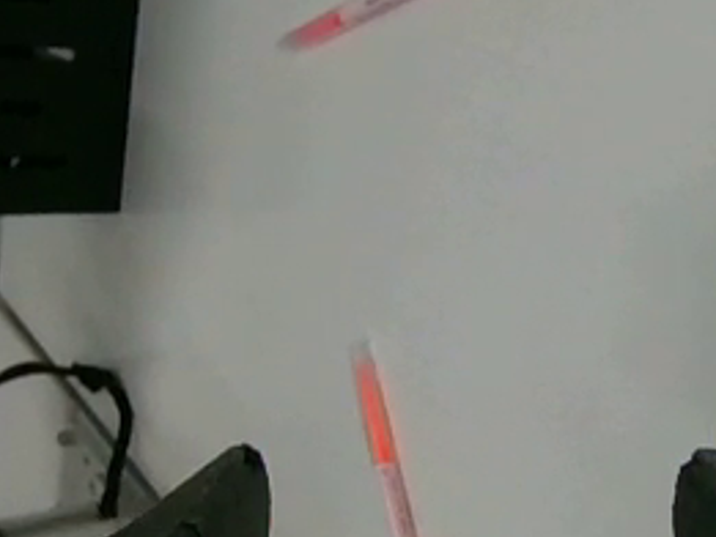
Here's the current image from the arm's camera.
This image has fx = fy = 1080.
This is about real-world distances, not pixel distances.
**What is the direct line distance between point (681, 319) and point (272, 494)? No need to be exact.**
28cm

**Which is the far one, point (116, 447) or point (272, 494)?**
point (116, 447)

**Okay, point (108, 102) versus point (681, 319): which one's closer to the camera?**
point (681, 319)

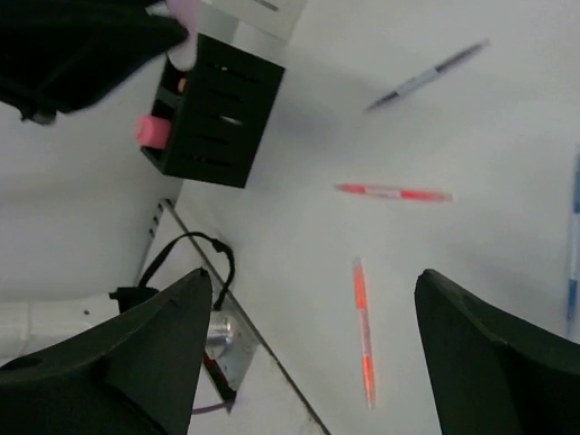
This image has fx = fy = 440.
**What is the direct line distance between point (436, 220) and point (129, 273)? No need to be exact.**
76cm

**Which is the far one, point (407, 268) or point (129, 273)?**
point (129, 273)

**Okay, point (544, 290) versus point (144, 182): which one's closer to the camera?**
point (544, 290)

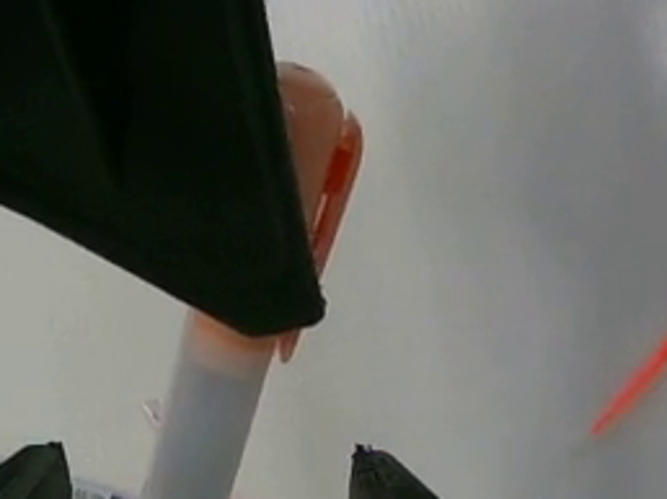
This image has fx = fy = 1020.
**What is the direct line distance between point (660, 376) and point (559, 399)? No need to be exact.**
4cm

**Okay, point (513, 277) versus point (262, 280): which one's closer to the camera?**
point (262, 280)

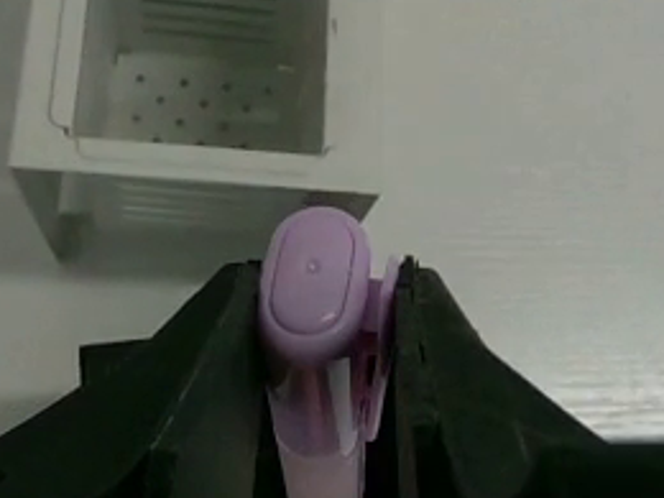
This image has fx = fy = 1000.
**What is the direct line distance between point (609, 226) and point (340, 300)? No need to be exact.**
33cm

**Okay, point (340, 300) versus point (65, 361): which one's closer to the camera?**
point (340, 300)

